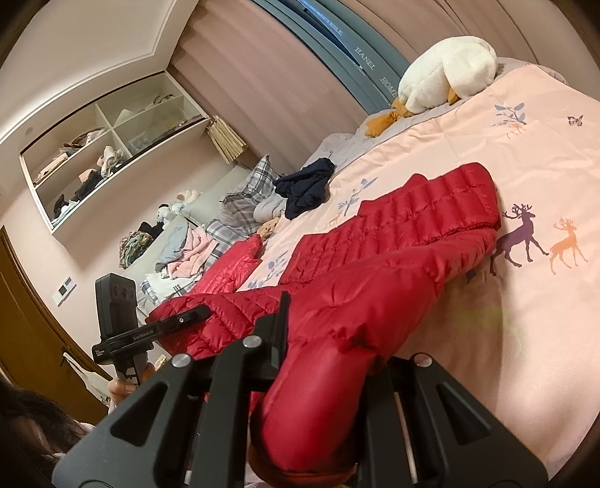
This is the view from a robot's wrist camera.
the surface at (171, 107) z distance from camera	162.3 centimetres
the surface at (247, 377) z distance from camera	6.5 centimetres
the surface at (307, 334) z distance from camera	7.9 centimetres
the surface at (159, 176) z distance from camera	160.0 centimetres
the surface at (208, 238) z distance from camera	120.2 centimetres
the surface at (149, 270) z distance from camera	111.6 centimetres
